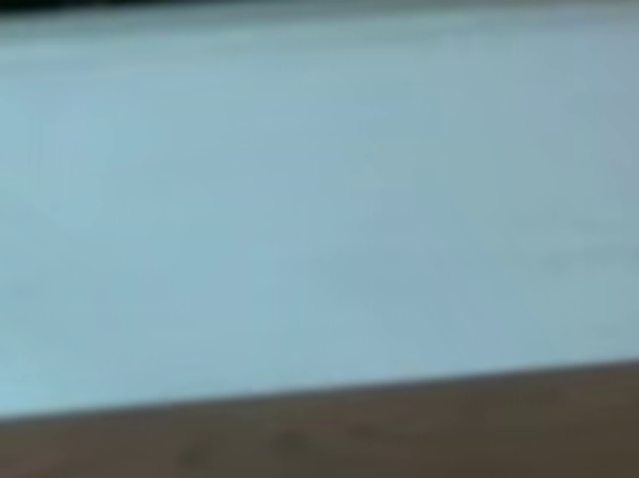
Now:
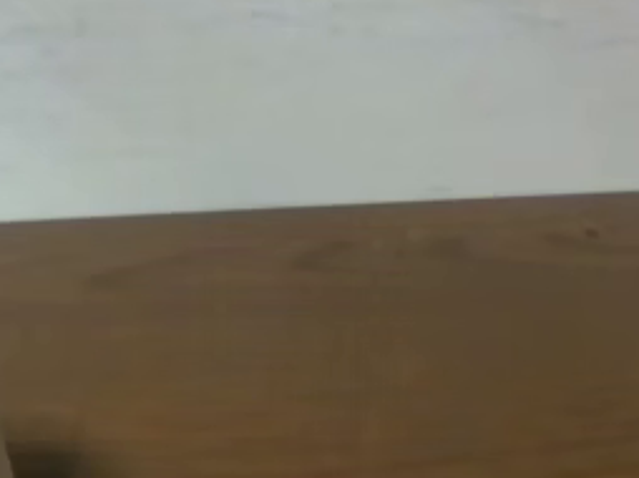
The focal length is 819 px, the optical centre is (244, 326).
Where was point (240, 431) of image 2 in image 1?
out of view
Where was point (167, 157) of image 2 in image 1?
[87, 374]
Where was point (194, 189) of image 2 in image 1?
[108, 394]
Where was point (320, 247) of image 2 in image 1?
[202, 444]
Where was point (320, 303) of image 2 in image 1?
out of view
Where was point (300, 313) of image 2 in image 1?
out of view
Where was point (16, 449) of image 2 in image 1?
out of view
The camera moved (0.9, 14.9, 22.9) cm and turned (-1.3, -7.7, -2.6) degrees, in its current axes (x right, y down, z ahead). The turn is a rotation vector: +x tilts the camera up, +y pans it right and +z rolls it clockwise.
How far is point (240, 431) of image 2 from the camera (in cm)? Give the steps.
In image 1: out of view, so can't triangulate
Estimated depth ≈ 39.6 cm
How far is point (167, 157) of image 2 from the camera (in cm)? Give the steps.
In image 1: (87, 374)
Lens distortion: small
Corrected for the turn = (87, 374) rotated by (1.3, 7.7, 2.6) degrees = (197, 350)
Shift in y = 350 − 157 = 193 px
Pixels from centre = 350 − 326 = 24 px
Depth = (focal length × move down − pixels from centre × move ahead) ÷ shift = (819 × 14.9 − 24 × 22.9) ÷ 193 = (12203.1 − 549.6) ÷ 193 = 11653.5 ÷ 193 = 60.4 cm
